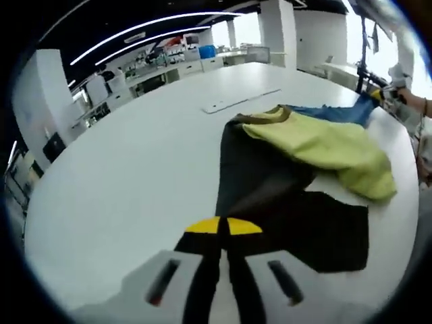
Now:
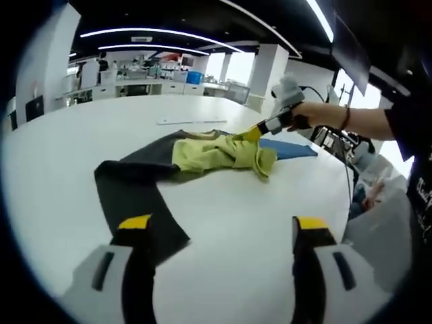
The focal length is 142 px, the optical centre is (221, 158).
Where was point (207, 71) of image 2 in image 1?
[215, 43]
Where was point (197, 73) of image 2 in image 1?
[208, 46]
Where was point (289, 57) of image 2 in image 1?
[294, 8]
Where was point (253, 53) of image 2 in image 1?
[255, 13]
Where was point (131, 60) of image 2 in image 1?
[135, 59]
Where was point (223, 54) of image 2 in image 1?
[225, 22]
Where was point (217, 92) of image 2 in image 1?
[236, 58]
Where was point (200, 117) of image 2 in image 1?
[251, 91]
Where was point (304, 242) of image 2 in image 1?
on the gripper
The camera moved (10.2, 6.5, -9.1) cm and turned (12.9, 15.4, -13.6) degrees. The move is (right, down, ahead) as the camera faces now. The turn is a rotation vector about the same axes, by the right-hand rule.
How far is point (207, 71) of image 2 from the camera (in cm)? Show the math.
In image 1: (215, 43)
Lens distortion: too large to triangulate
Depth: about 635.0 cm
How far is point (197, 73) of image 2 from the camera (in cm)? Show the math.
In image 1: (208, 46)
Lens distortion: too large to triangulate
Depth: about 237.6 cm
